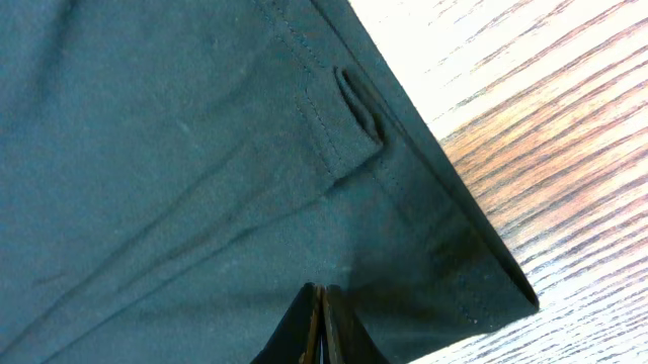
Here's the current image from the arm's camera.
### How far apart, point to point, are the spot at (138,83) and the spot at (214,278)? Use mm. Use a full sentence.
The segment joining the spot at (138,83) and the spot at (214,278) has a length of 105 millimeters.

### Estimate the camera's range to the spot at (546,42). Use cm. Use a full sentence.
The distance between the lens and the spot at (546,42) is 11.2 centimeters.

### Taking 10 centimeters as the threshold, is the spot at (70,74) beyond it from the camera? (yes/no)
Yes

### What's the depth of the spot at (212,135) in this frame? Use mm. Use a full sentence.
The estimated depth of the spot at (212,135) from the camera is 155 millimeters.

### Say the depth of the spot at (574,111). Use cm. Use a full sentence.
The distance between the lens and the spot at (574,111) is 11.2 centimeters.

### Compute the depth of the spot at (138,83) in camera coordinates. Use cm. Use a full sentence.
The spot at (138,83) appears at a camera distance of 16.4 centimeters.

